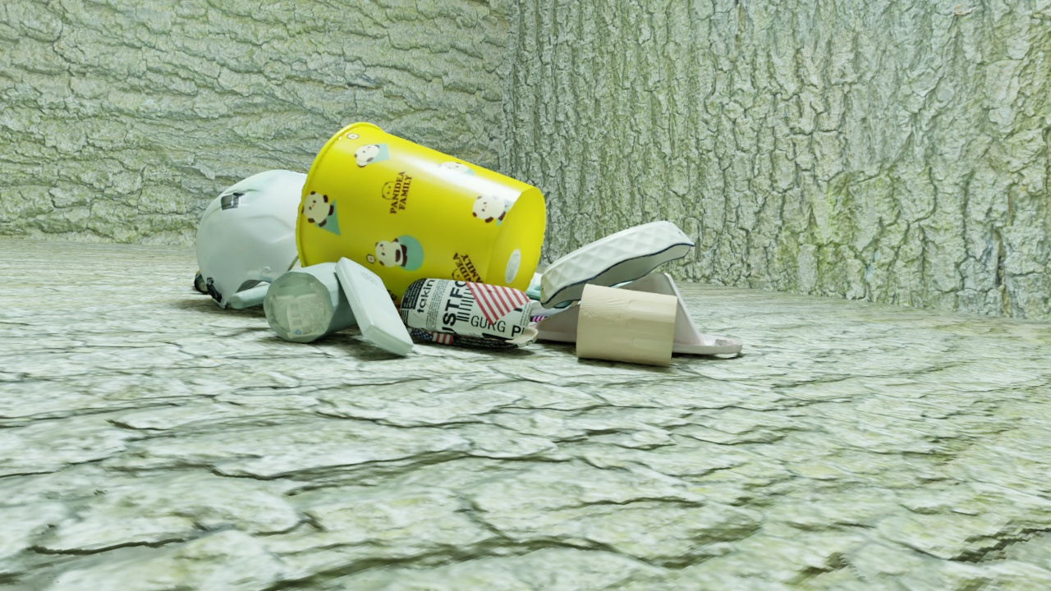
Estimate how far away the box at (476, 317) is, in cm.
88.1
